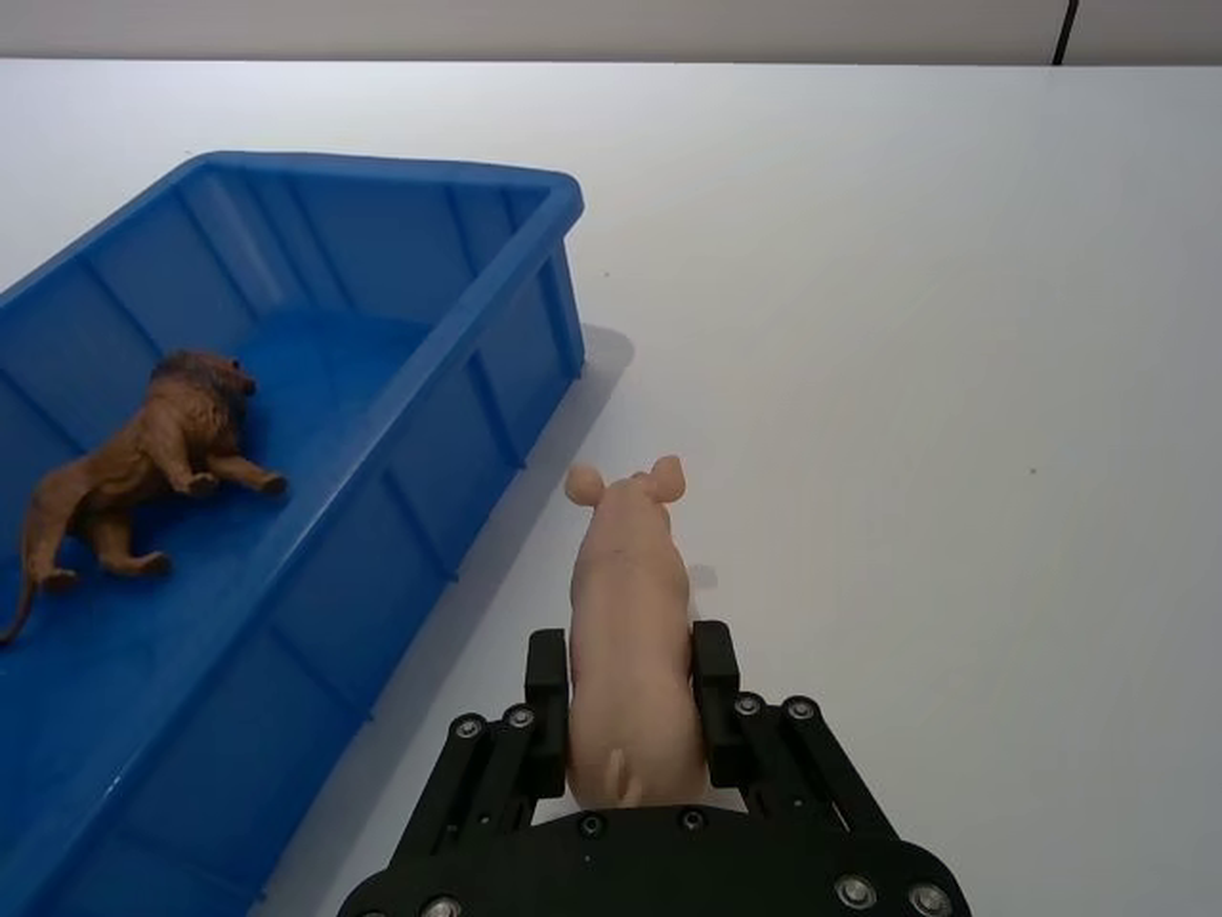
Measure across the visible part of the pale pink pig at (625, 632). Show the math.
Physical span: about 2.5 cm
Endpoints: (572, 637), (688, 628)
Span in pixels = sqrt((688 - 572)^2 + (637 - 628)^2) = 116 px
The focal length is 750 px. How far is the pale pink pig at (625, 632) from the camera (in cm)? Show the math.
Depth = focal length * physical span / span in pixels = 750 * 2.5 / 116 = 16.2 cm
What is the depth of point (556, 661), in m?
0.159
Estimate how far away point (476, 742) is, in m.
0.139
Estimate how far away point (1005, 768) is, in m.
0.180
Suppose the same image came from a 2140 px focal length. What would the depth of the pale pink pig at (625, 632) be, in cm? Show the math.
Depth = focal length * physical span / span in pixels = 2140 * 2.5 / 116 = 46.1 cm
